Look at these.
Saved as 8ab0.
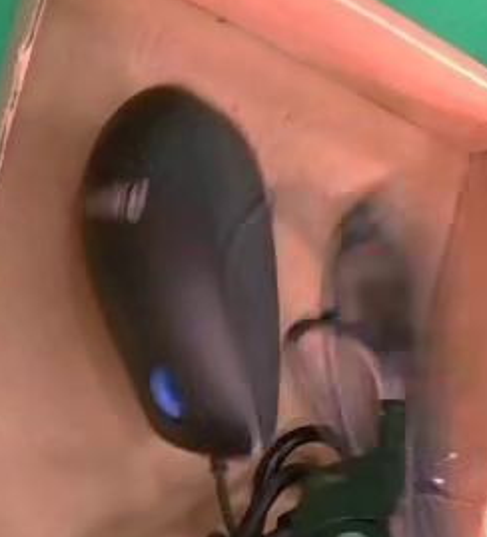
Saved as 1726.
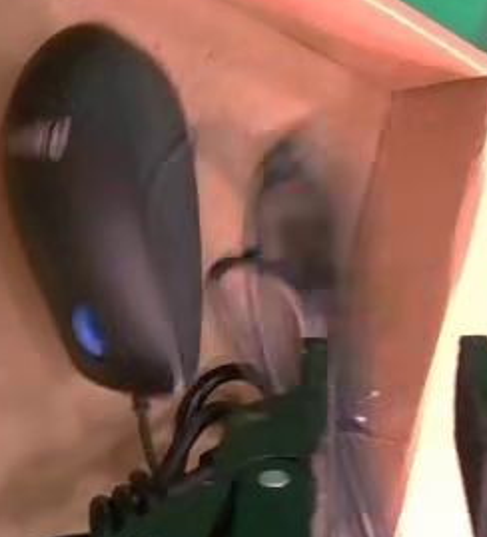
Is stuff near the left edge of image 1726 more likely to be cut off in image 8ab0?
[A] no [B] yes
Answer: A
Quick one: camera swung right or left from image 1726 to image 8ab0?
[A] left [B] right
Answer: A
